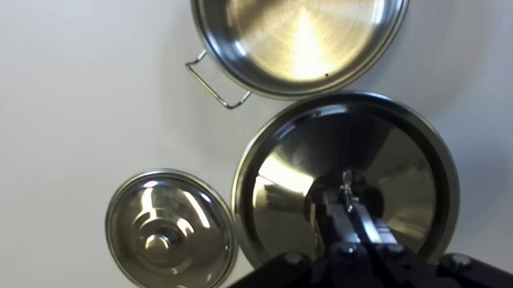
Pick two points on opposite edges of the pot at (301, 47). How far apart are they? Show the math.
Physical size: about 8.5 cm
Opposite edges: (206, 49), (386, 49)
Size in pixels = 386 - 206 = 180 px
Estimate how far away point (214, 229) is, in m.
0.252
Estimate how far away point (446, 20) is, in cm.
19.6
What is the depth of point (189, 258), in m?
0.258
